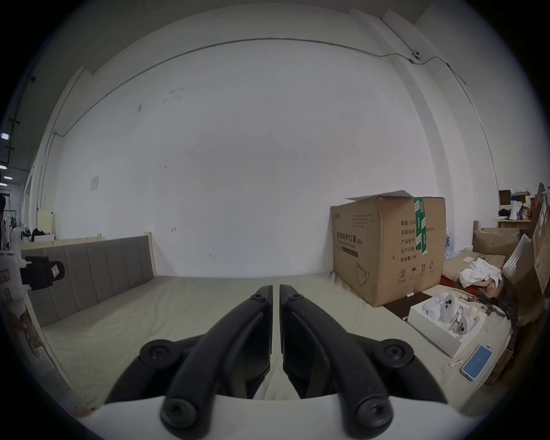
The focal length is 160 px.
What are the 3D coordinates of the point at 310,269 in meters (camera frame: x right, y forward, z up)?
(0.275, 1.184, -0.372)

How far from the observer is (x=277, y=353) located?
15.34 inches

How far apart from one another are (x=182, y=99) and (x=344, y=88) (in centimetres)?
163.0

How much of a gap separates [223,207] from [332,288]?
3.040 ft

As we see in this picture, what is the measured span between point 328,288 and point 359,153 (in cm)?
109.2

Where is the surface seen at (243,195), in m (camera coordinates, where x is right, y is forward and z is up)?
(-0.228, 1.178, 0.181)

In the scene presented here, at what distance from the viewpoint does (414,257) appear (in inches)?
22.50

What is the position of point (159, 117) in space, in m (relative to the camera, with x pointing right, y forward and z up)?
(-1.170, 1.160, 1.044)

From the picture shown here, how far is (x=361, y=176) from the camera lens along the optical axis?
1188mm

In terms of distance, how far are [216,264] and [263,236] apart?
0.429 meters

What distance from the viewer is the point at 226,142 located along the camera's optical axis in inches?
46.25

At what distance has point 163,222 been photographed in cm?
116.1

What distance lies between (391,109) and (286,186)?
5.000 feet

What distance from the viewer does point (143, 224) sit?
1155 mm

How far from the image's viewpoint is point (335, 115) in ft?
3.901

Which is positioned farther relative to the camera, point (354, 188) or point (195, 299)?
point (354, 188)

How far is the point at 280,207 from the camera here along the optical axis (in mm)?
1184

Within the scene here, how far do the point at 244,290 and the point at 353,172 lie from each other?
46.79 inches

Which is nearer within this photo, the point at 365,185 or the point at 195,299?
the point at 195,299

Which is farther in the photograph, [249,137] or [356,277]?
[249,137]

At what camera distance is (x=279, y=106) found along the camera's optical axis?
1.185 m
